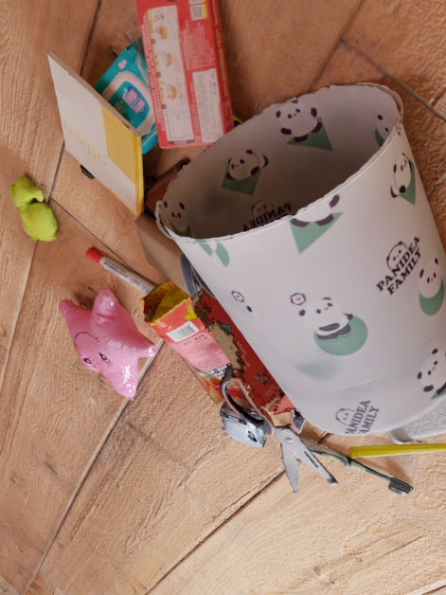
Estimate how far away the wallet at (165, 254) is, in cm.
105.5
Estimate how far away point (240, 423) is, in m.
1.181
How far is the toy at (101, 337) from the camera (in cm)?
128.4
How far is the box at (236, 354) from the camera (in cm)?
97.7
